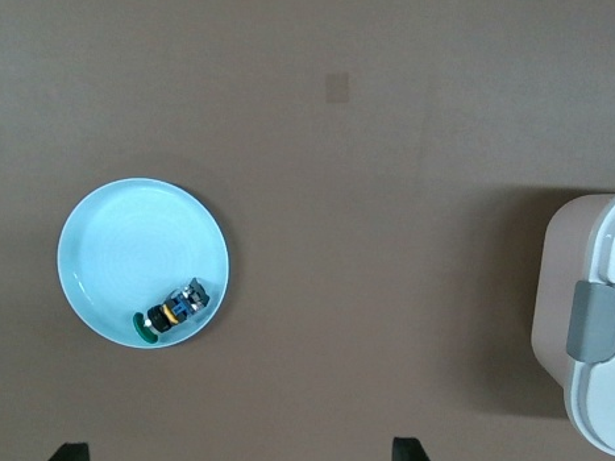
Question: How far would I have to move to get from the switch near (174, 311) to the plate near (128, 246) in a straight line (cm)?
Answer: 9.2 cm

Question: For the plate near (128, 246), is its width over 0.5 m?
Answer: nope

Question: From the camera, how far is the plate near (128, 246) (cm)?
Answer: 55.6 cm

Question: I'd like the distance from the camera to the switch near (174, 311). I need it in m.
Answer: 0.527 m

